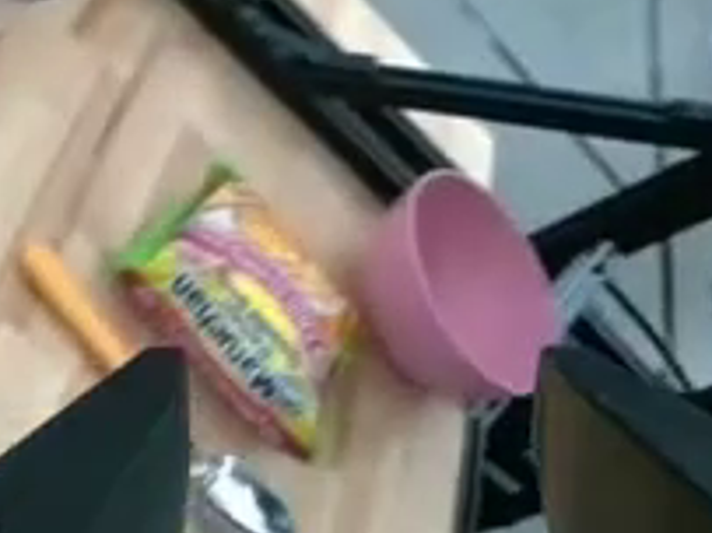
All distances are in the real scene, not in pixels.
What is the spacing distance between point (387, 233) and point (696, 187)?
21.0 centimetres

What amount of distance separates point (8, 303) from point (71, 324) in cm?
3.3

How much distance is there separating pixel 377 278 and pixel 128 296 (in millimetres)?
179

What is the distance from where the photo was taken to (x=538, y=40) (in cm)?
327.1

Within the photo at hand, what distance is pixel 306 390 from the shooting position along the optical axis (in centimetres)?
59.9

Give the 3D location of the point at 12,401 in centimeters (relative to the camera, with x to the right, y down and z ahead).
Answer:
(-15.2, 5.9, 49.6)

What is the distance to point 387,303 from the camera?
69.4 centimetres

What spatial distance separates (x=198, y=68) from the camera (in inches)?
27.41

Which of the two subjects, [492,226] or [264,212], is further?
[492,226]

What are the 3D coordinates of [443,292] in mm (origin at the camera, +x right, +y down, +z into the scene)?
(56, 16, 765)

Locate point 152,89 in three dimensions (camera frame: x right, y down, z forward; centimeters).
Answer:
(-12.0, -10.4, 65.5)

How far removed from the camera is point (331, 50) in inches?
29.26

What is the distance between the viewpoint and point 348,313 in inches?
25.66

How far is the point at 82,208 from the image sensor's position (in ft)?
1.89

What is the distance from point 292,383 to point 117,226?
4.83 inches

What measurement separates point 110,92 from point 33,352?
175mm

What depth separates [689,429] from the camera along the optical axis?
89 mm

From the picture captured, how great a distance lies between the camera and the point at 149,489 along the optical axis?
0.08 metres

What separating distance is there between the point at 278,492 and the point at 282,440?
0.110 feet

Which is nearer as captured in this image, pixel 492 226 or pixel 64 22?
pixel 64 22
